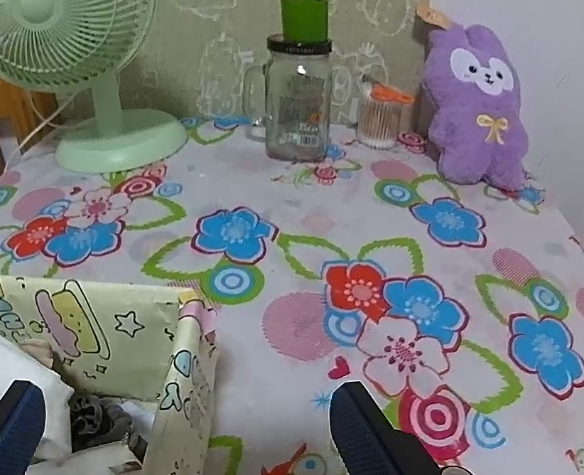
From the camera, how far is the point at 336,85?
600 millimetres

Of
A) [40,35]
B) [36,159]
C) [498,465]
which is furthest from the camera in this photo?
[36,159]

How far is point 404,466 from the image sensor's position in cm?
8.1

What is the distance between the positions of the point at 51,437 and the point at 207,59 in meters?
0.557

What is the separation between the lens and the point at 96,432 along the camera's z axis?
0.153m

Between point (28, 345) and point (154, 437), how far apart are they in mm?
113

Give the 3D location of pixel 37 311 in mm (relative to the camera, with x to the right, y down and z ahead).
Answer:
(-121, 35, 182)

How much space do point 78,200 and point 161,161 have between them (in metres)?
0.116

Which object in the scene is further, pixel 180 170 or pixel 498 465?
pixel 180 170

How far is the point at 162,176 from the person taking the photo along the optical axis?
46.6 centimetres

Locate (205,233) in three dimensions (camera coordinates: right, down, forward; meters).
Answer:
(-0.076, -0.004, 0.383)

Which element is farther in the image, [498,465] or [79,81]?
[79,81]

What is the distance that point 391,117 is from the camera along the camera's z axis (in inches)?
21.09

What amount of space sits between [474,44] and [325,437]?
0.509 m

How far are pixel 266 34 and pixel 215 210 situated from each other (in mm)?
294

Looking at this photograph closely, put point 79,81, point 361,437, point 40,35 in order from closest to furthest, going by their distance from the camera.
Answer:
1. point 361,437
2. point 40,35
3. point 79,81

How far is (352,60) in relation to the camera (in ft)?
1.886

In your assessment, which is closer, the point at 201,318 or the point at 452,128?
the point at 201,318

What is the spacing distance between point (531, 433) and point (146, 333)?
0.819 ft

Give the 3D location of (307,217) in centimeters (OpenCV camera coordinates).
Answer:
(1.5, -1.8, 41.3)

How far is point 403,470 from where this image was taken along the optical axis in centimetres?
7.9

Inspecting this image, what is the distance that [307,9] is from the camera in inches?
16.48

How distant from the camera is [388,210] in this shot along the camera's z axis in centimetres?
43.5
